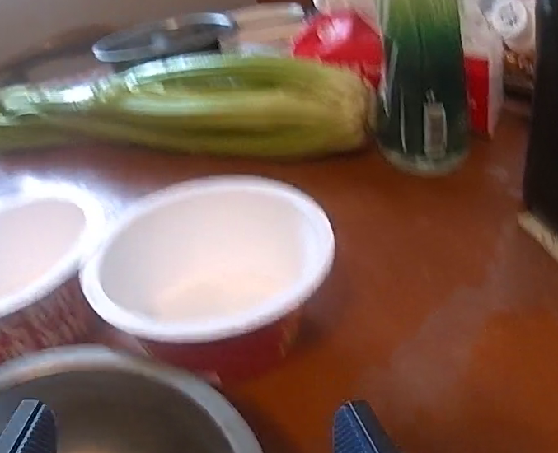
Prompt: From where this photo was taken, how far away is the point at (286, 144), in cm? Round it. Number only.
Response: 37

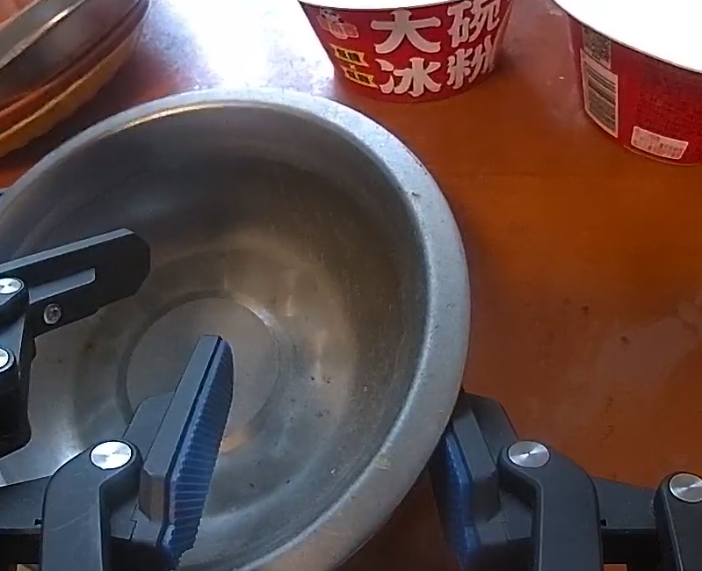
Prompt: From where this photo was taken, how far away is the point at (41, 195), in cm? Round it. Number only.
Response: 15

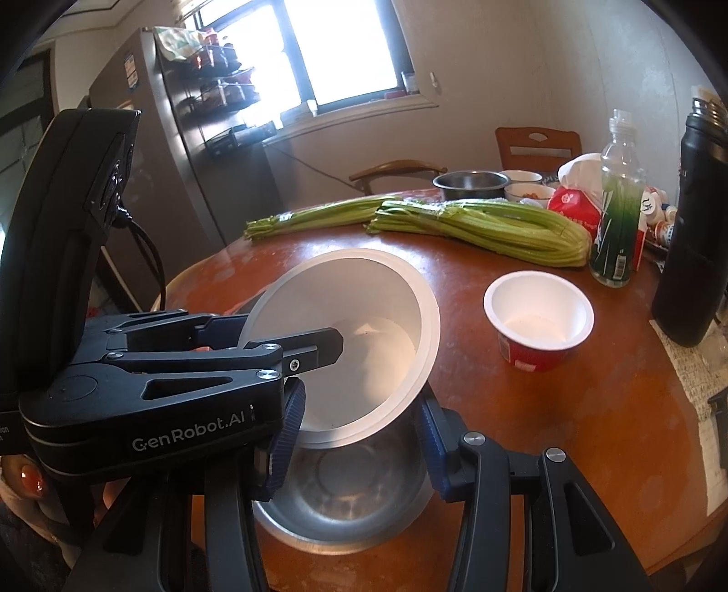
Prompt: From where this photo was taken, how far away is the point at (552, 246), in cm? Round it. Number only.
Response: 30

